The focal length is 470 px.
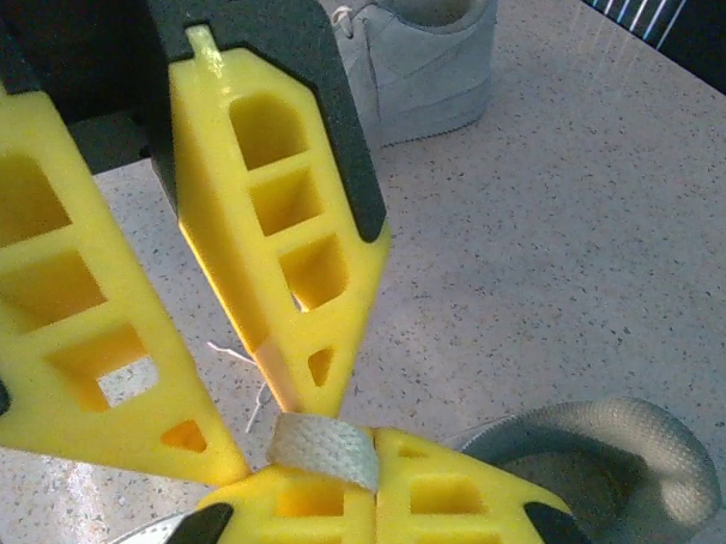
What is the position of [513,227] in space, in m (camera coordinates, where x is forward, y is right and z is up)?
(0.353, 0.114, 0.034)

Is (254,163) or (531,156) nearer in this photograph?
(254,163)

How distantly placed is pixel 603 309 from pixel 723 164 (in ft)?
0.616

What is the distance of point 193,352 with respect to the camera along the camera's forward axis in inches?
12.13

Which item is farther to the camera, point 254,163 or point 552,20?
point 552,20

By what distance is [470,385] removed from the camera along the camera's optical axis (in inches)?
11.38

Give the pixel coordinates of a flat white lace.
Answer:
[322, 451]

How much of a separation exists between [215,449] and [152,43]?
2.37 inches

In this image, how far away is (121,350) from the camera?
0.069 metres

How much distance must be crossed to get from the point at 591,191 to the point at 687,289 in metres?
0.101

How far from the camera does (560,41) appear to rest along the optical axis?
479 millimetres

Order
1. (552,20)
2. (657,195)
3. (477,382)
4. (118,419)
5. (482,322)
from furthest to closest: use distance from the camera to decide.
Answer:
1. (552,20)
2. (657,195)
3. (482,322)
4. (477,382)
5. (118,419)

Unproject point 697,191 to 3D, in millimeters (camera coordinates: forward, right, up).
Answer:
(366, 266, 64)

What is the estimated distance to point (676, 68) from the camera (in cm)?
44.7

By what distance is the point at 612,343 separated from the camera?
0.984 feet

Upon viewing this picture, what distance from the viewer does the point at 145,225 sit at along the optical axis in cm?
36.7

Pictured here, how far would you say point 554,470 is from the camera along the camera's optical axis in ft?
0.774

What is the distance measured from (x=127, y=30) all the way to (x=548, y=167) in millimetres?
365
